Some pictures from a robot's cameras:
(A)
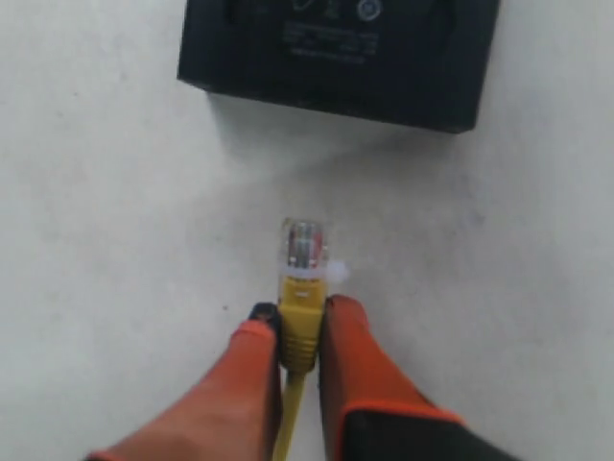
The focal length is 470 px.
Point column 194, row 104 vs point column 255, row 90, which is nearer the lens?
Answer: Point column 255, row 90
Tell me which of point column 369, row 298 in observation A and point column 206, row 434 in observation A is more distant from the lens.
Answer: Point column 369, row 298 in observation A
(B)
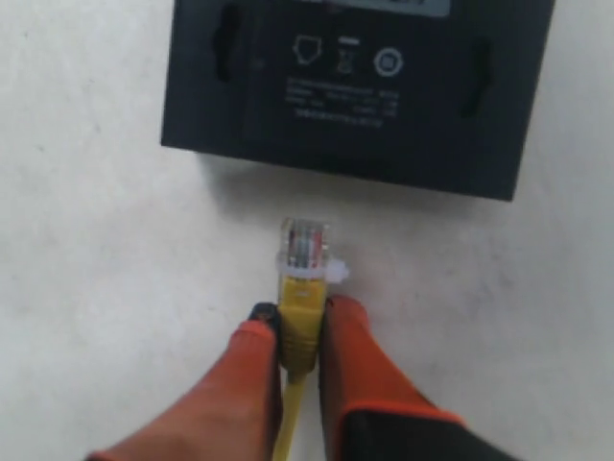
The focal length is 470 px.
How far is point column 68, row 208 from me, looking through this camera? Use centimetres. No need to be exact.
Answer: 15 centimeters
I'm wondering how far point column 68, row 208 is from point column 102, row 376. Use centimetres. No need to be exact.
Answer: 5 centimeters
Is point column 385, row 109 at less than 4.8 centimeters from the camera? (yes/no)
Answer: No
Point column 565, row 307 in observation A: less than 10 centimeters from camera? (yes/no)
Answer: No
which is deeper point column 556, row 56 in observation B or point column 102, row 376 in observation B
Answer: Point column 102, row 376 in observation B
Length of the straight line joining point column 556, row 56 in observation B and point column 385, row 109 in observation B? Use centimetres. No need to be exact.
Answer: 6 centimeters
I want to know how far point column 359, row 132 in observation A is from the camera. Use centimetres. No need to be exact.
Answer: 15 centimeters
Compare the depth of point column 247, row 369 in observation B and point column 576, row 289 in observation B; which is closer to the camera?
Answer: Point column 247, row 369 in observation B
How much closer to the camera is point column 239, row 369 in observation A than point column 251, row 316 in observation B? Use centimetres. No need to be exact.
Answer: 2 centimeters
